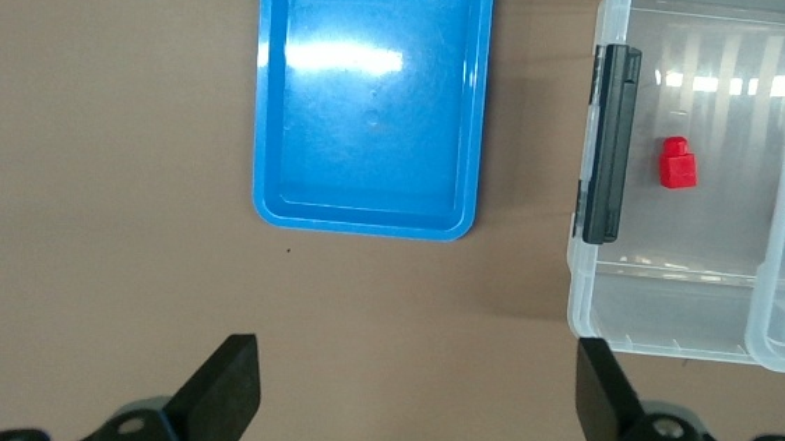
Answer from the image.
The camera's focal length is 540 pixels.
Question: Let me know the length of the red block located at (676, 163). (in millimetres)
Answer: 61 mm.

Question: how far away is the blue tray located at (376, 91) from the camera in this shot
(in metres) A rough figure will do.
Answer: 0.65 m.

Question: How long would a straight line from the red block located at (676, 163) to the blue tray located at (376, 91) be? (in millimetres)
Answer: 358 mm.

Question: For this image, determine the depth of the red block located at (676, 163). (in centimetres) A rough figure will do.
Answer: 61 cm.

